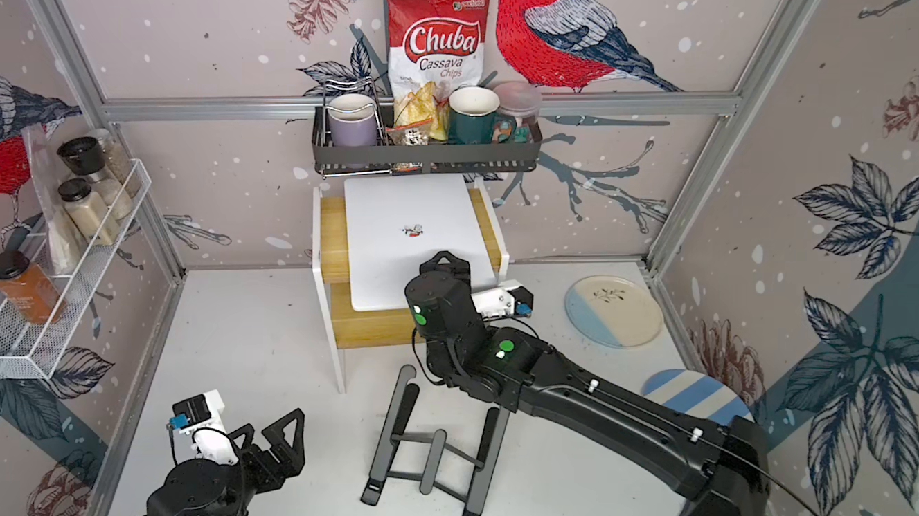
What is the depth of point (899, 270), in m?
0.681
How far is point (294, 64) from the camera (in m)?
0.920
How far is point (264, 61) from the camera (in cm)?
91.9
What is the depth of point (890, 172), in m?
0.688
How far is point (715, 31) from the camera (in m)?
0.877
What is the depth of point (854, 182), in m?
0.736
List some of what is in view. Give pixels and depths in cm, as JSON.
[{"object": "grey folding laptop stand", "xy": [426, 458], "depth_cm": 86.3}, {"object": "beige spice jar", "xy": [86, 209], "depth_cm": 77.2}, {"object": "white wire spice rack", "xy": [39, 321], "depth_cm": 66.5}, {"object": "orange spice jar", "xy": [21, 283], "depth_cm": 66.4}, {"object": "pink glass cup", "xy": [521, 100], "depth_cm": 86.1}, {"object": "black lid spice jar", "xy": [85, 156], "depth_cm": 79.1}]
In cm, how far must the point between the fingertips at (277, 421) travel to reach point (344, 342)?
23.6
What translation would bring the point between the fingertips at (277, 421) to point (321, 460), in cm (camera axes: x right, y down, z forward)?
3.0, 12.1, 22.4
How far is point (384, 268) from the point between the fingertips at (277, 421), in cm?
26.7
